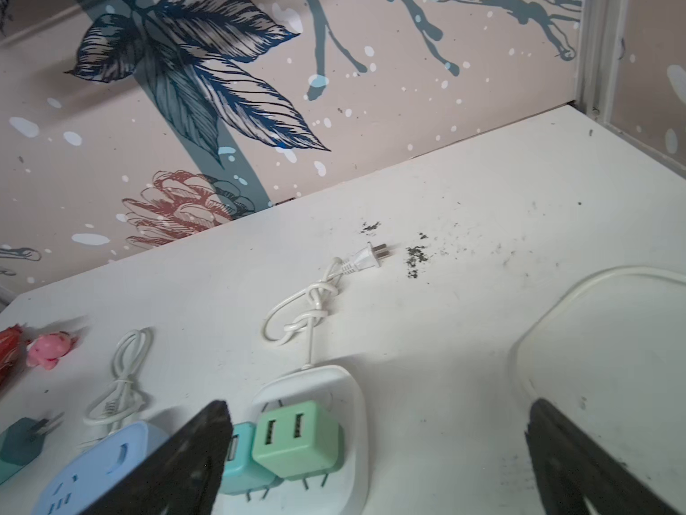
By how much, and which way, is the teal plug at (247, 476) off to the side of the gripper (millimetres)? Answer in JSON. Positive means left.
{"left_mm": 76}
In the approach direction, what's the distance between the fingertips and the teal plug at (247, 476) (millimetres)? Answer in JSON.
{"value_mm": 39}
